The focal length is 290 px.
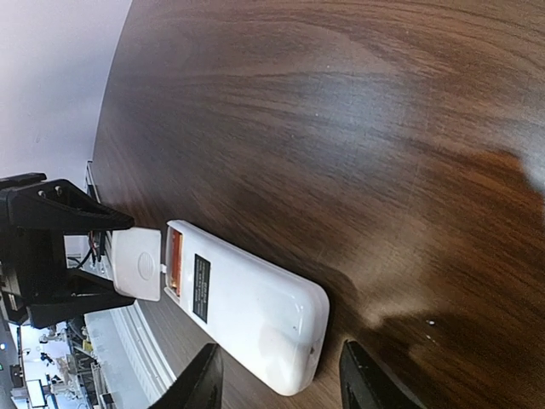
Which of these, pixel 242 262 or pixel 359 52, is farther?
pixel 242 262

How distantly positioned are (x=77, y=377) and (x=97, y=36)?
131.54 inches

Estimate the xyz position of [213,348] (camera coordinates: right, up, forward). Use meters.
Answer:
(-0.021, -0.048, 0.085)

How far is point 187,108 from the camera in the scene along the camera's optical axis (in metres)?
0.206

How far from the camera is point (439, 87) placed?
0.081m

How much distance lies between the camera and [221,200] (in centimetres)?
16.7

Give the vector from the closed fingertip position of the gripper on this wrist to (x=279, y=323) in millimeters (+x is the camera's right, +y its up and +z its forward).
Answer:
(0, 7, 15)

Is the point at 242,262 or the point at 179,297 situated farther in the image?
the point at 179,297

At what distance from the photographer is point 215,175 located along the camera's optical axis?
0.569 feet

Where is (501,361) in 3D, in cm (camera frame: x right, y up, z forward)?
(7.2, -5.0, 6.2)

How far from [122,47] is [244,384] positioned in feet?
1.869

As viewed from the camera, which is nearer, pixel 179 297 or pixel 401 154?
pixel 401 154

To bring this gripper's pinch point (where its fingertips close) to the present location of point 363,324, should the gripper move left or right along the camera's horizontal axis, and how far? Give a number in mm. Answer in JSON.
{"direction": "right", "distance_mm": 32}

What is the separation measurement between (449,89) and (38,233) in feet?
0.783

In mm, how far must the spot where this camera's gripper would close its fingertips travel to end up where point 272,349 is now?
18

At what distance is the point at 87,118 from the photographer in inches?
21.57

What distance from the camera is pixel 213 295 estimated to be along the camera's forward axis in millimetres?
141

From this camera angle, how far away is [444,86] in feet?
0.263

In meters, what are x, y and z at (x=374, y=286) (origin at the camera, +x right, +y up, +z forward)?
(0.036, -0.031, 0.099)

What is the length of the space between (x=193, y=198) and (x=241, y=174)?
0.181 feet

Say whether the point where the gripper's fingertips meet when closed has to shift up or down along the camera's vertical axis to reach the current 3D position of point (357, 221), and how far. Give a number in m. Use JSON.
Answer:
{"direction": "up", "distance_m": 0.048}

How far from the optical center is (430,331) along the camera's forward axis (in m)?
0.082

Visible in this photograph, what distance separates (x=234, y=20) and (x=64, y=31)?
0.540 m

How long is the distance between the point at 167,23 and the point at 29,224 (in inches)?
10.04

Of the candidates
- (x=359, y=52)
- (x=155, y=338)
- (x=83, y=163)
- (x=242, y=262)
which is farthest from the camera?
(x=83, y=163)

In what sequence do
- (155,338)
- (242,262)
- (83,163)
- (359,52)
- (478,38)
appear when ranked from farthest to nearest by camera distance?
(83,163) > (155,338) > (242,262) > (359,52) > (478,38)

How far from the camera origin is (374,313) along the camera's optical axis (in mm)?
98
